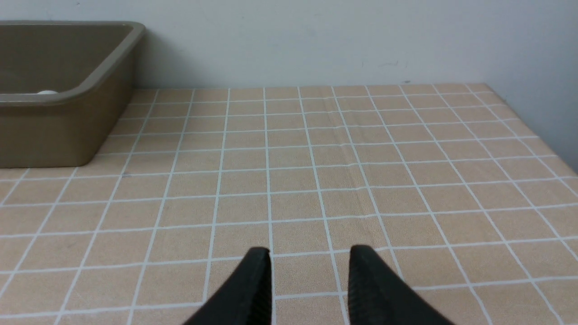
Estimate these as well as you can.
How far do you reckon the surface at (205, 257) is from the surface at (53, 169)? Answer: 8.1 in
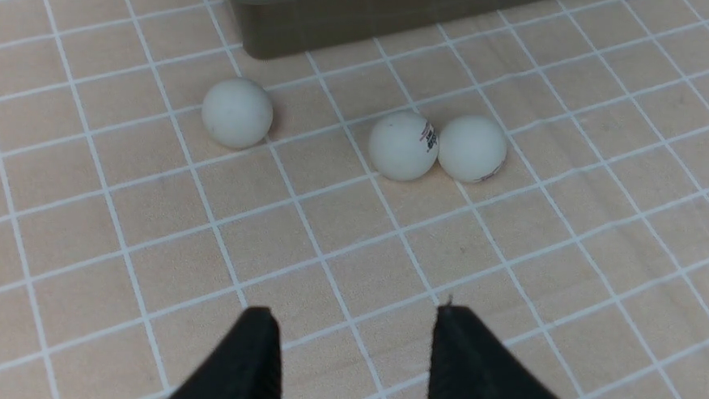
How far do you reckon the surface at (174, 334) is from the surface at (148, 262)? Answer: 1.7 in
